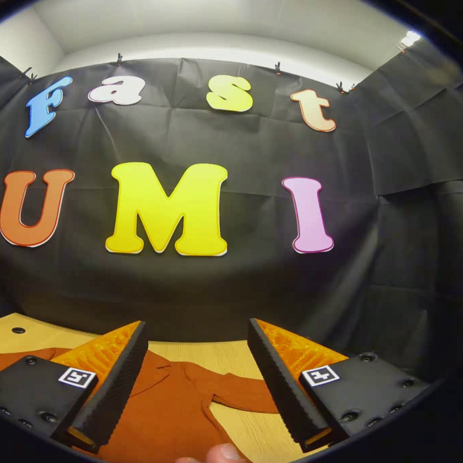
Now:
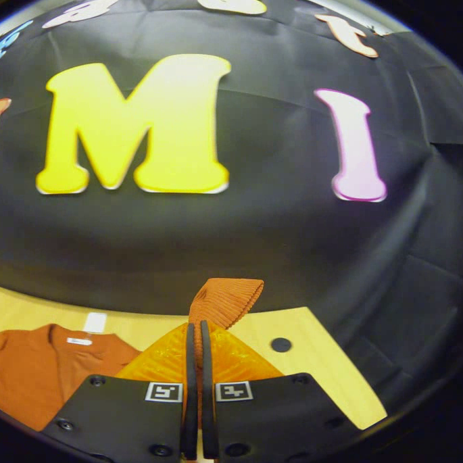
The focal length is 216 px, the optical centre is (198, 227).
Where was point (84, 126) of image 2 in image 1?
[142, 210]
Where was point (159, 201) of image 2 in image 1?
[187, 259]
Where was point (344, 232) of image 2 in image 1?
[308, 274]
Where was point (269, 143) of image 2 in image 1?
[251, 224]
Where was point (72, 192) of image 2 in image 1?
[132, 252]
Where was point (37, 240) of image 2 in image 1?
[97, 283]
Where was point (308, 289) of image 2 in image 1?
[289, 318]
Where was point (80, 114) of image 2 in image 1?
[138, 202]
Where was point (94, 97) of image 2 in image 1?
[147, 191]
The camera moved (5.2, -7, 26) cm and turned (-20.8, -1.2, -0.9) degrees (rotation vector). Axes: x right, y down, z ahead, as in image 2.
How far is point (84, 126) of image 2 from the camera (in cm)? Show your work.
In image 1: (142, 210)
Lens distortion: too large to triangulate
Depth ≈ 32.1 cm
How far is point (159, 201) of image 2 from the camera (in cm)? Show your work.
In image 1: (187, 259)
Lens distortion: too large to triangulate
Depth ≈ 37.6 cm
